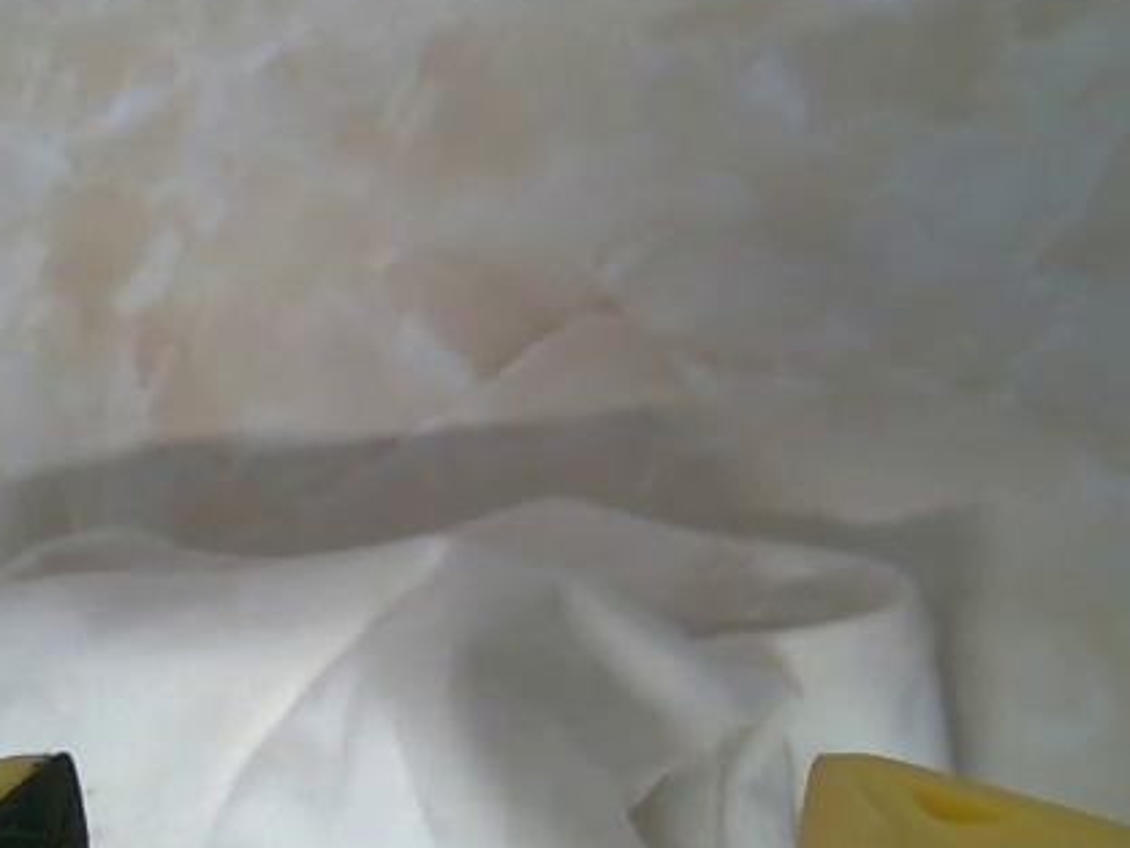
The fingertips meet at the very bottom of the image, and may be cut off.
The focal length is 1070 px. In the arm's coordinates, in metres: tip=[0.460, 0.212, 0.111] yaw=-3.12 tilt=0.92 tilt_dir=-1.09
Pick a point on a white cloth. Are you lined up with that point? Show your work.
White cloth: pixel (463, 786)
Spot straight below the gripper: (716, 799)
Gap right in the picture ≈ -0.027 m
Gap up in the picture ≈ 0.003 m
Picture right, in the arm's axes = (cos(yaw), sin(yaw)) = (cos(-3.12), sin(-3.12)) = (-1.000, -0.022)
Picture up, in the arm's axes = (-sin(yaw), cos(yaw)) = (0.022, -1.000)
Move = gap right × picture right + gap up × picture up = -0.027 × (-1.000, -0.022) + 0.003 × (0.022, -1.000) = (0.027, -0.002) m
Goal = tip + move = (0.460, 0.212) + (0.027, -0.002) = (0.487, 0.210) m
Distance to move = √(0.027² + (-0.002)²) = 0.027 m
Lined up (within 0.02 m)? 0.027 ≥ 0.02, so no
